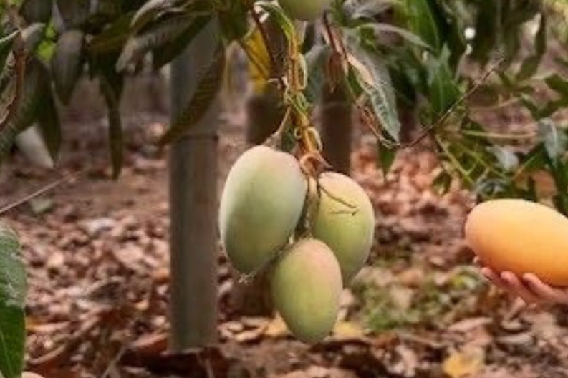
how long is the unripe green mango at (x=259, y=207)
(Unit: m)
Answer: Approx. 0.12 metres.
What's farther from the viewpoint: the unripe green mango at (x=259, y=207) or the mango fruit at (x=529, y=240)?
Answer: The mango fruit.
For this image, determine the depth of the metal support pole at (x=193, y=201). (Unit: m)
Answer: Approx. 3.28 metres.
Determine the physical width of the unripe green mango at (x=259, y=207). (Unit: m)
Answer: Approx. 0.07 metres.
